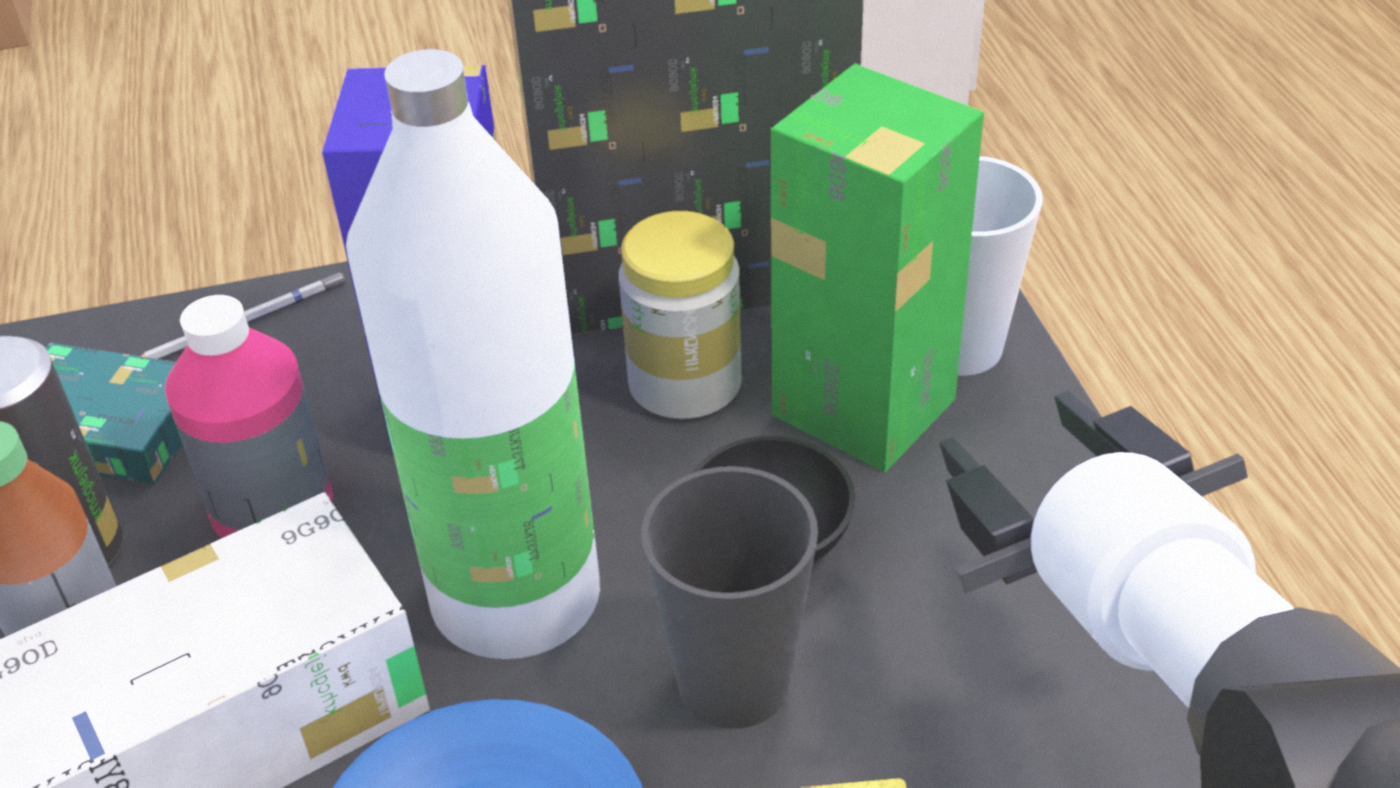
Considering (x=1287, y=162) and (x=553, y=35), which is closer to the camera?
(x=553, y=35)

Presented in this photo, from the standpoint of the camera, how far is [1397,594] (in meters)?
1.748

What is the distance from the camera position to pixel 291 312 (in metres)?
1.004

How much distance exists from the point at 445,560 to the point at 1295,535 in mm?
1318

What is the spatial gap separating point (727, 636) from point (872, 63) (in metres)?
1.331

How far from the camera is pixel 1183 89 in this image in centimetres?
247.3

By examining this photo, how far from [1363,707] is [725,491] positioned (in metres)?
0.349

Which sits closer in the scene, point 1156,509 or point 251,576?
point 1156,509

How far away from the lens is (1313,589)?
1.757 meters

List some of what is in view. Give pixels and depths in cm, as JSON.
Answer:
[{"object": "bottle", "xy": [475, 371], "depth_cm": 67.1}, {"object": "jar", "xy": [681, 314], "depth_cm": 86.2}]

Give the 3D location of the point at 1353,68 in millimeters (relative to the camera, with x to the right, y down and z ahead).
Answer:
(1011, -504, 2499)

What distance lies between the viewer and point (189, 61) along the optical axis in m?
2.631

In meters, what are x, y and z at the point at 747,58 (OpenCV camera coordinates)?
(0.026, -0.181, 0.870)

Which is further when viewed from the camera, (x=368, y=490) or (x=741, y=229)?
(x=741, y=229)

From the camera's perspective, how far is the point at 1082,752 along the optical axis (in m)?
0.752

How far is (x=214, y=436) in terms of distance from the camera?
0.803 m

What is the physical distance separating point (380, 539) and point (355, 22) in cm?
201.0

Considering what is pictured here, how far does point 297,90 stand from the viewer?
2557 mm
